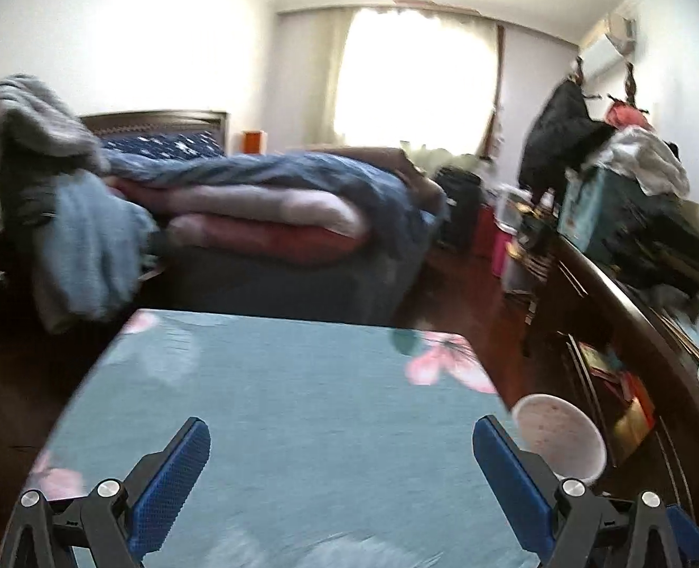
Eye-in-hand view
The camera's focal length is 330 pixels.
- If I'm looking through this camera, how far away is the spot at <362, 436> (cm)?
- About 32.0 centimetres
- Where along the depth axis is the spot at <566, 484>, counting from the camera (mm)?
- About 59 millimetres
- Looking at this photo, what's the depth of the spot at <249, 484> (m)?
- About 0.246 metres
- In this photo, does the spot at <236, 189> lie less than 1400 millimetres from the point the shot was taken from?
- Yes
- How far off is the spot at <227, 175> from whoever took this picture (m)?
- About 0.769 metres
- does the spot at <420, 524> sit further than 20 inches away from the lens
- No
